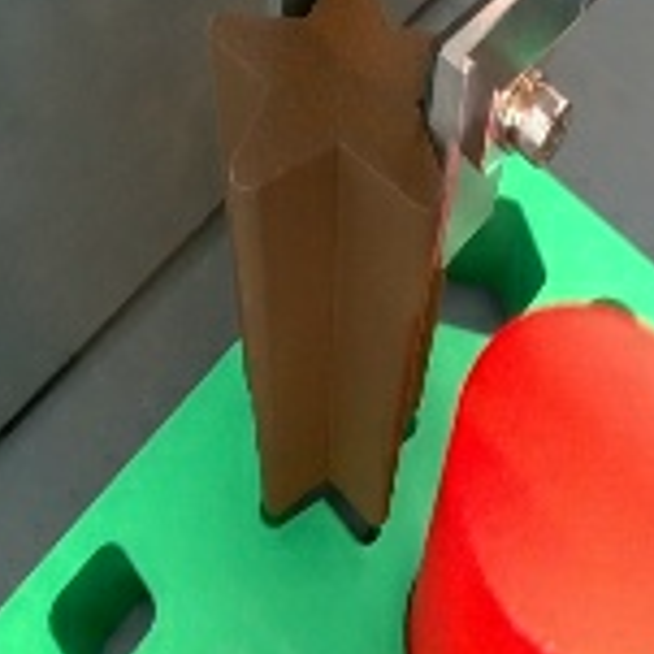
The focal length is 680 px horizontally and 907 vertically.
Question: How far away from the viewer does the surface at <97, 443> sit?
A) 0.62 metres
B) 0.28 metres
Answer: B

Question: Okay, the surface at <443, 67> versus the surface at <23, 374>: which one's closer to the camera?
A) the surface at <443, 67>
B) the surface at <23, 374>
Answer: A

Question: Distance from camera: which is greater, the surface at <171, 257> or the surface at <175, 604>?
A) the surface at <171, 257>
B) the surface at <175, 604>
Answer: A

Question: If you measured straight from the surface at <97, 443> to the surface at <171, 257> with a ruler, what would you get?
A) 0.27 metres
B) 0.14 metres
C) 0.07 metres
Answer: C

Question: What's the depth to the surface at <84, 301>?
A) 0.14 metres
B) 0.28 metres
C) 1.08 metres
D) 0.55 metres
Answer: B

